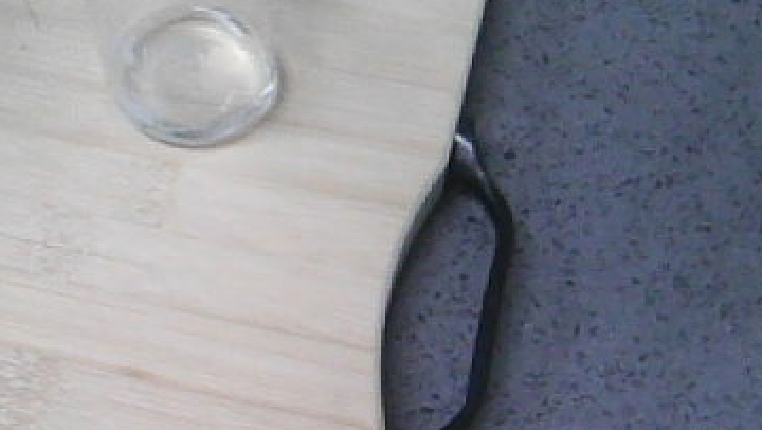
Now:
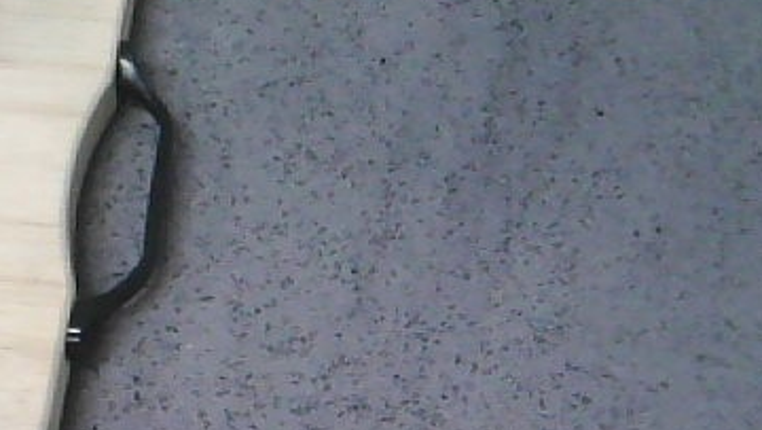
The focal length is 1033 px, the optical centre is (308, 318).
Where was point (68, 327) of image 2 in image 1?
out of view
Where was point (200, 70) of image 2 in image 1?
[544, 155]
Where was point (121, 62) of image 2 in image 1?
[459, 142]
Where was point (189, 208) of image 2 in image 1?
[520, 334]
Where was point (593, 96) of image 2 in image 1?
out of view
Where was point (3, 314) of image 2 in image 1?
out of view
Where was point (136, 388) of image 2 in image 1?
out of view
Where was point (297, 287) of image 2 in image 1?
out of view
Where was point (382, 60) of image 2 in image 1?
out of view
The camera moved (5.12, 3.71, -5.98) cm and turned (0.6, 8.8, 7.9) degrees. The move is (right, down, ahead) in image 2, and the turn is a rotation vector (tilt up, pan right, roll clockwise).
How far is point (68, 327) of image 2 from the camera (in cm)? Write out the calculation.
Match in image 1: out of view, so can't triangulate
Depth by eye: about 28.9 cm
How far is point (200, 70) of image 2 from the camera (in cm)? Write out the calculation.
Match in image 1: (544, 155)
Lens distortion: small
With the camera's turn undone = (544, 155) rotated by (-0.6, -8.8, -7.9) degrees = (359, 150)
Disparity in x = 359 - 200 = 159 px
Pixels from centre = 359 - 308 = 51 px
Depth = (focal length * move right - pixels from centre * move ahead) / disparity = (1033 * 5.12 - 51 * (-5.98)) / 159 = (5288.96 - (-304.98)) / 159 = 5593.94 / 159 = 35.2 cm
